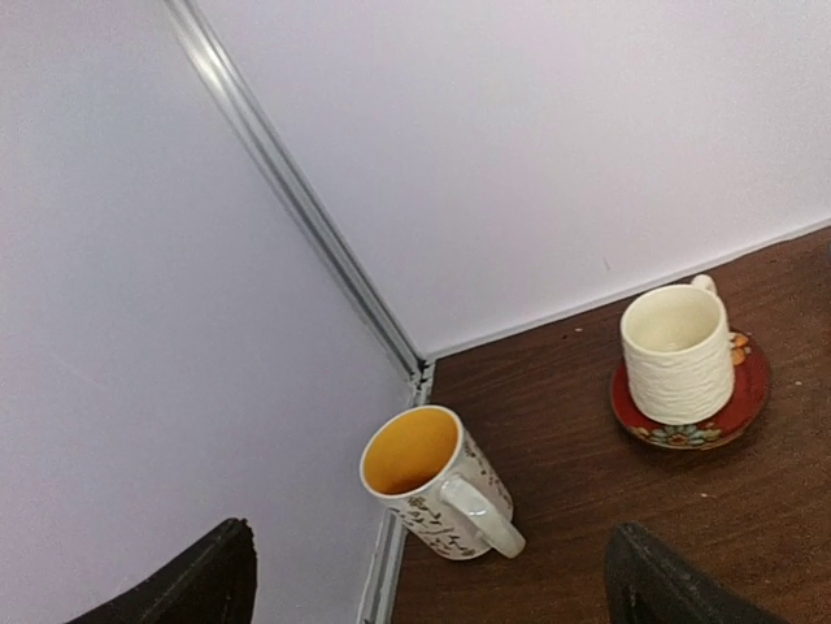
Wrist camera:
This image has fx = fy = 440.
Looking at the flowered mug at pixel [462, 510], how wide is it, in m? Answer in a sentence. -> The real width of the flowered mug at pixel [462, 510] is roughly 0.080 meters.
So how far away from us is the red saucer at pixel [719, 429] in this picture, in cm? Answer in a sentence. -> The z-distance from the camera to the red saucer at pixel [719, 429] is 30.6 centimeters.
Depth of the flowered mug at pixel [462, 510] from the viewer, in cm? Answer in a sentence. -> The flowered mug at pixel [462, 510] sits 27.2 centimeters from the camera.
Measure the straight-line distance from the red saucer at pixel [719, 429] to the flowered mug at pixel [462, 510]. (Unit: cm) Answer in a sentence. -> The distance of the red saucer at pixel [719, 429] from the flowered mug at pixel [462, 510] is about 22.8 centimeters.
